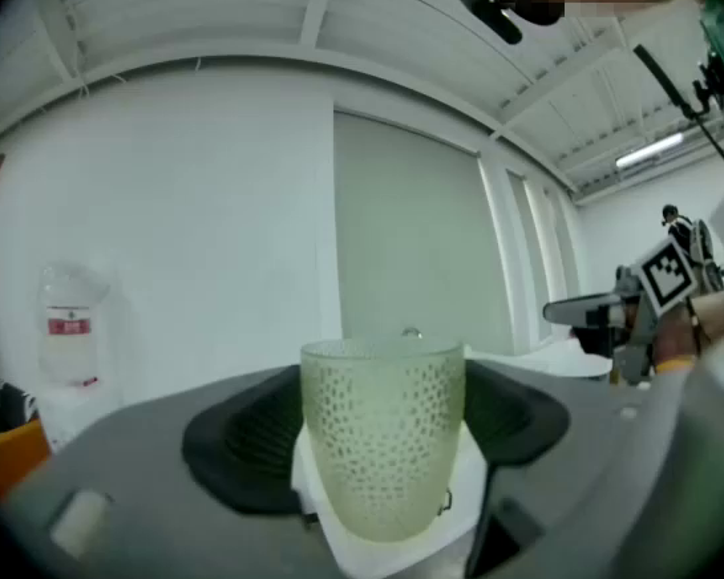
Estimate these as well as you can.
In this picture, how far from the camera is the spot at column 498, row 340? 63.2 in
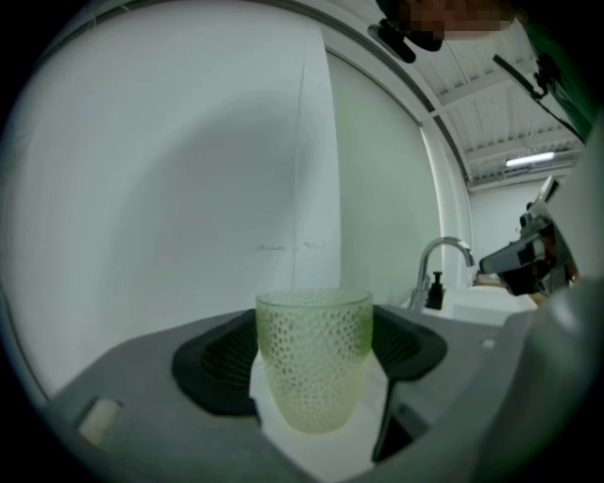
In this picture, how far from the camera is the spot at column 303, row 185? 11.2 in
